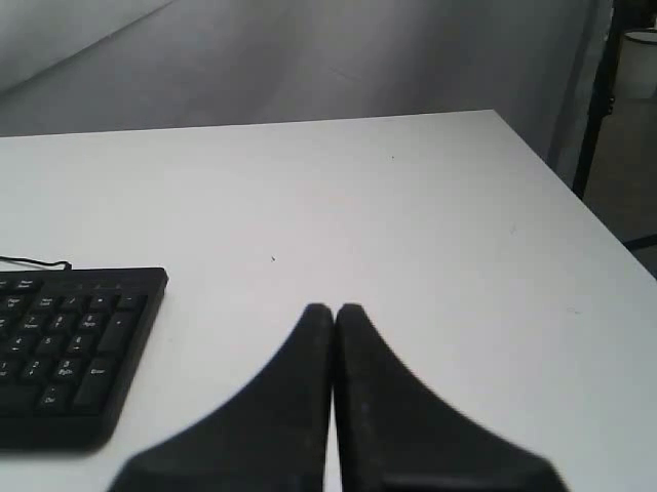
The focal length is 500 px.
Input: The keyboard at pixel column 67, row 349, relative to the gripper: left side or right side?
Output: left
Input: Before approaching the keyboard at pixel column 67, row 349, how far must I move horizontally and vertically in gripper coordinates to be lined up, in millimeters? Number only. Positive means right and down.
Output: -168, 116
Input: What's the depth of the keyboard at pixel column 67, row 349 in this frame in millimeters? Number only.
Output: 330
